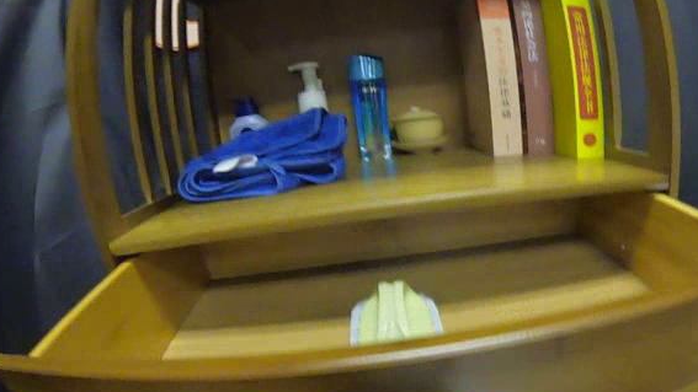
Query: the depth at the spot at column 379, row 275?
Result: Estimated at 44.7 cm.
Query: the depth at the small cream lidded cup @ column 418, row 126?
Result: Estimated at 57.7 cm.
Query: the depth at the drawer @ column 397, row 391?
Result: Estimated at 12.4 cm.
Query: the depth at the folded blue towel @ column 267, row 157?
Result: Estimated at 44.2 cm.
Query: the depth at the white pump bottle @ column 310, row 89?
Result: Estimated at 62.1 cm.
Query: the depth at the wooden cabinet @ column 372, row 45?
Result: Estimated at 63.2 cm.
